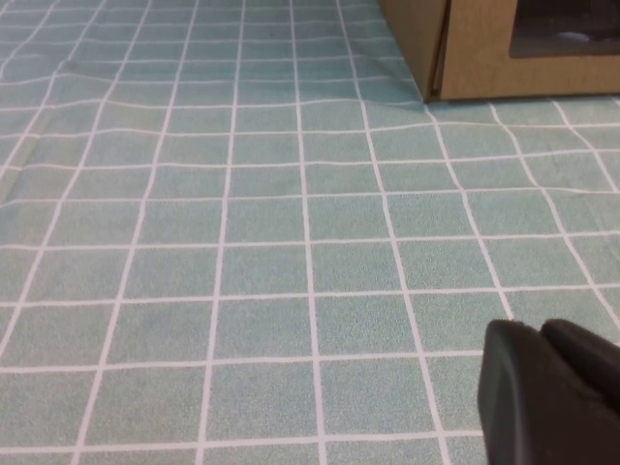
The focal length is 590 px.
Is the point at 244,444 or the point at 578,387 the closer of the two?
the point at 578,387

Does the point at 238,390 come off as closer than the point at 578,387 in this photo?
No

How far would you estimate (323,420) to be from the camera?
221 millimetres

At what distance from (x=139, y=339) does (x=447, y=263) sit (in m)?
0.146

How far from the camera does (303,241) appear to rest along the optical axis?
294 millimetres

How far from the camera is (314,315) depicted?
0.851 feet

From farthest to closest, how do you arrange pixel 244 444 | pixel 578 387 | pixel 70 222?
pixel 70 222 → pixel 244 444 → pixel 578 387

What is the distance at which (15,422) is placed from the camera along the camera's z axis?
8.43 inches

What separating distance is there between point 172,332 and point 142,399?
3.3 centimetres

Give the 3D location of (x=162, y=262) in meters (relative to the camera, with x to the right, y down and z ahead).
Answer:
(-0.068, 0.011, 0.284)

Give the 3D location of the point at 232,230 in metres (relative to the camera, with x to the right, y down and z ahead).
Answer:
(-0.037, -0.005, 0.302)

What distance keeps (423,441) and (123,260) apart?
6.35 inches

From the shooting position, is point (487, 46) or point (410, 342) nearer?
point (410, 342)

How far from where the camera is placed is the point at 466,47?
1.173 feet

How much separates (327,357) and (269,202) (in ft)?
0.350

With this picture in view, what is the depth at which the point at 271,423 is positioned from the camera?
0.220 meters

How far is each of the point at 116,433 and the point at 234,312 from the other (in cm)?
7.0

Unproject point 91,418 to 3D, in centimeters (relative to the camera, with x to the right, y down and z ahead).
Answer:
(-7.9, 6.6, 22.0)

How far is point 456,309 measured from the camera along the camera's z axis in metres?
0.263

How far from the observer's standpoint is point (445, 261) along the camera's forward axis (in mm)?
285

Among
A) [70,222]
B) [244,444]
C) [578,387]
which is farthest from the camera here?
[70,222]

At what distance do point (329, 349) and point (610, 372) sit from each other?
16.0cm

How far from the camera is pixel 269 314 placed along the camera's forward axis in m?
0.260
